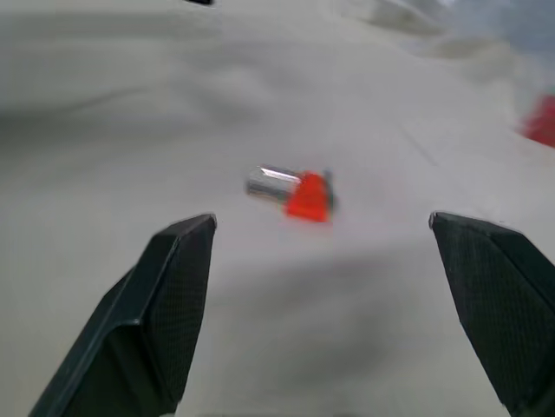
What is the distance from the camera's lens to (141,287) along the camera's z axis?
62mm

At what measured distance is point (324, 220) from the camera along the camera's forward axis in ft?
0.812

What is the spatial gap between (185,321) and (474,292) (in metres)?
0.067

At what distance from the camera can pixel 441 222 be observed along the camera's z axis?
0.095 meters

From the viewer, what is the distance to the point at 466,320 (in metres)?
0.082

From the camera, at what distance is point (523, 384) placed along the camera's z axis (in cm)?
6.3

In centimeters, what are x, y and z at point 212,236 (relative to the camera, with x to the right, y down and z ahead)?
(-1.8, 0.8, 9.9)

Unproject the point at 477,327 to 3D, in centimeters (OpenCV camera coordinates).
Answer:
(4.7, 2.8, 7.8)

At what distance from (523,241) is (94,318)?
8.5 centimetres

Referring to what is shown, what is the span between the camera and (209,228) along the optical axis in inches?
3.81

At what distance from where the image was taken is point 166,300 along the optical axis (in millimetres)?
65

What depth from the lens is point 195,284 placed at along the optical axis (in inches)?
3.18

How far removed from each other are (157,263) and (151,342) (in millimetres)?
15

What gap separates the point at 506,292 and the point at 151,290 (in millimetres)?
69

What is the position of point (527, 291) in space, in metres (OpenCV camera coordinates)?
(0.047, 0.015, 0.062)

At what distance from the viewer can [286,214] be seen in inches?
9.74

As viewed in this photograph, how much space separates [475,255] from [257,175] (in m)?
0.205
